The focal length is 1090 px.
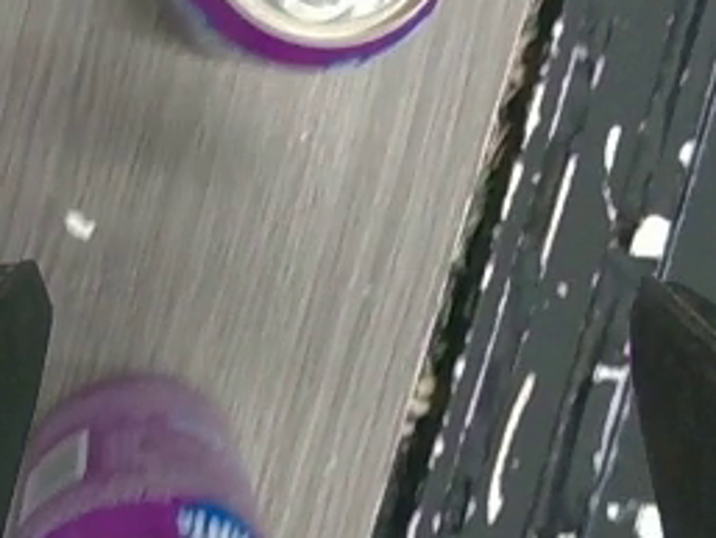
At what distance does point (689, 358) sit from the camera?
12.5 cm

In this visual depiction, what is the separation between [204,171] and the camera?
33.0 centimetres

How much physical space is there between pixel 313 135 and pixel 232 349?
2.80 inches

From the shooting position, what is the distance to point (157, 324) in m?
0.335

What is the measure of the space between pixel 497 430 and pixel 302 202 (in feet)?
0.333

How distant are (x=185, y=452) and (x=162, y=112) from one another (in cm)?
10.6

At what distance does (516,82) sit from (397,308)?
0.082 m

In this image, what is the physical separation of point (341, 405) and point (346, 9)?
0.167 meters

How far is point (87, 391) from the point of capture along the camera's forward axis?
327 mm

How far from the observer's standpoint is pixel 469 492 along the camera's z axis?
1.212 ft

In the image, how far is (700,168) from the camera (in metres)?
0.363

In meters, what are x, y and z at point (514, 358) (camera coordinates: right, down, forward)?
(0.051, 0.029, 0.364)

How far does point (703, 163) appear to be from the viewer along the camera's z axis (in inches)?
14.30

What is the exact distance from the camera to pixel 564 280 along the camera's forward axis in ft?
1.190

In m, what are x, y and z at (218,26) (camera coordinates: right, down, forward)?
(-0.029, -0.050, 0.221)

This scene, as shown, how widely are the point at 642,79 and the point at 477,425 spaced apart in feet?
0.414

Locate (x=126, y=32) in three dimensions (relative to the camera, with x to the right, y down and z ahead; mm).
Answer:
(-68, -70, 317)

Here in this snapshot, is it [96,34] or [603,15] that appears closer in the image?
[96,34]

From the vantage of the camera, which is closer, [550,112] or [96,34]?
[96,34]

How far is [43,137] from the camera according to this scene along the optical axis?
0.318 m
